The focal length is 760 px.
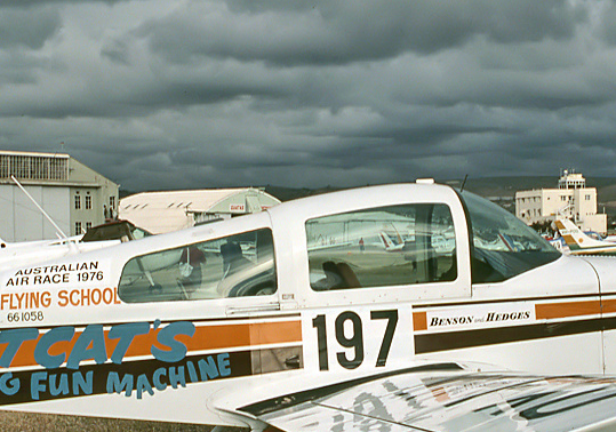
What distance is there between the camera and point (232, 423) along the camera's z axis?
4284 mm

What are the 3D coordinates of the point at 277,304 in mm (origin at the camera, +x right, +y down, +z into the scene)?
(-177, 505, 4300)

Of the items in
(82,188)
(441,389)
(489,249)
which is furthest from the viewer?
(82,188)

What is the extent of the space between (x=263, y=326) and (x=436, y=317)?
1005 millimetres

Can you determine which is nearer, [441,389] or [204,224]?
[441,389]

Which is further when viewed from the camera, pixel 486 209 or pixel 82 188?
pixel 82 188

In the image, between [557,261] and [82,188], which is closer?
[557,261]

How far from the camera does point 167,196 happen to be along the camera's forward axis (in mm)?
55804

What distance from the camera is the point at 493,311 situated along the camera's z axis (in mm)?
4553

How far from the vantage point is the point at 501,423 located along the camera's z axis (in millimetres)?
3137

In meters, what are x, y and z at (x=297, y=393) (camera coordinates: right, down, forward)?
(-0.06, 0.99, 4.21)

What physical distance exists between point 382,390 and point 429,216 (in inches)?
42.5

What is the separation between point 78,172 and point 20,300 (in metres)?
50.5

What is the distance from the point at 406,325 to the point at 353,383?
1.50 feet

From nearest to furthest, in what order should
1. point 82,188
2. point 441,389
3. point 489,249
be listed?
point 441,389 < point 489,249 < point 82,188

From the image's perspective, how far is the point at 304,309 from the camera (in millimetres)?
4309

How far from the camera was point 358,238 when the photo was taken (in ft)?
14.5

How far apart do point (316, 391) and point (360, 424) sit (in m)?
0.71

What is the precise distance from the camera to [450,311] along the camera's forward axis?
449 centimetres

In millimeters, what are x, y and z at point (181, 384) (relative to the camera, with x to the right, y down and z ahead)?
(-721, 961, 4236)

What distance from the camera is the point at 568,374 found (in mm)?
4652

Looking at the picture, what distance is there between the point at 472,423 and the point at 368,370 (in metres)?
1.18

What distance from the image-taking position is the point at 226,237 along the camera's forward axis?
4.39 metres
